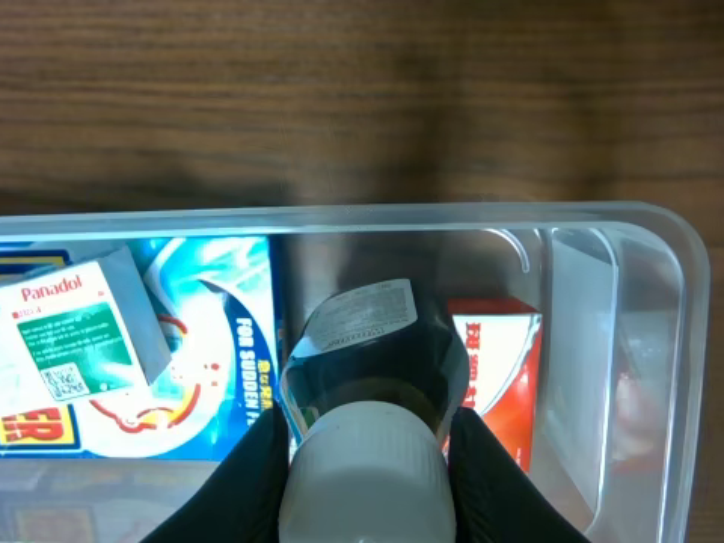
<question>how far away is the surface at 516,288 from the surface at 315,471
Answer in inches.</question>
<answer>~6.6 in</answer>
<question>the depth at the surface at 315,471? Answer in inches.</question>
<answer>~3.0 in</answer>
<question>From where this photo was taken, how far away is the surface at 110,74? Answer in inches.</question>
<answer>~8.6 in</answer>
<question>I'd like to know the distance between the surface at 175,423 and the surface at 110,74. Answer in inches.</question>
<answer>~6.2 in</answer>
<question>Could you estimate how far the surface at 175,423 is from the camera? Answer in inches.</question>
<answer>~8.6 in</answer>
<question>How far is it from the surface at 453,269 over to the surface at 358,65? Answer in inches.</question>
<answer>~3.9 in</answer>
